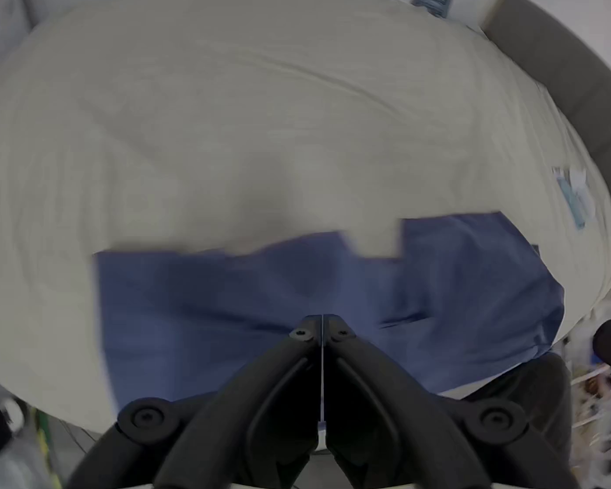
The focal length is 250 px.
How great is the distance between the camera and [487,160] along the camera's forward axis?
0.335 metres

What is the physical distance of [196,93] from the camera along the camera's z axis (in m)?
0.234

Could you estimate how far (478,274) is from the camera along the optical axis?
9.80 inches

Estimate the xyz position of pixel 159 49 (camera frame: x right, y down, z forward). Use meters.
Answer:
(-0.218, -0.266, 0.241)

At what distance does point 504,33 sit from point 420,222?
1267 mm

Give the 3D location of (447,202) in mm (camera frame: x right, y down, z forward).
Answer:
(177, -49, 274)

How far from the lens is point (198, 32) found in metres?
0.269

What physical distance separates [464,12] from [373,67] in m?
1.000

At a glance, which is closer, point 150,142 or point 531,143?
point 150,142

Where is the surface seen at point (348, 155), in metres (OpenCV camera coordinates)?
(0.047, -0.096, 0.256)

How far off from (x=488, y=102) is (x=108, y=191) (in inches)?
28.81

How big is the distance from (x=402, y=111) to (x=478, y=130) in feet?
0.637

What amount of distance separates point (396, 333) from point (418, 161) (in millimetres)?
211

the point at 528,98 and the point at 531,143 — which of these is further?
the point at 528,98

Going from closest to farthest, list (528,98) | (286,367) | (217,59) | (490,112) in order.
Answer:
(286,367)
(217,59)
(490,112)
(528,98)

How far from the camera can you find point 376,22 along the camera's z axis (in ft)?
1.411

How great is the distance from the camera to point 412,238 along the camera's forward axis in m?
0.242

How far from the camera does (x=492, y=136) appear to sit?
1.208 feet

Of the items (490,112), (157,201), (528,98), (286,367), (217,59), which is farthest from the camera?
(528,98)

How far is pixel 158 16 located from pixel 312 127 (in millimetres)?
392

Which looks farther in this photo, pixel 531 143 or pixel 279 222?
pixel 531 143

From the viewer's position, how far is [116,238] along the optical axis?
0.582 ft

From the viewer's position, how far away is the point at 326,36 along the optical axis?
338mm
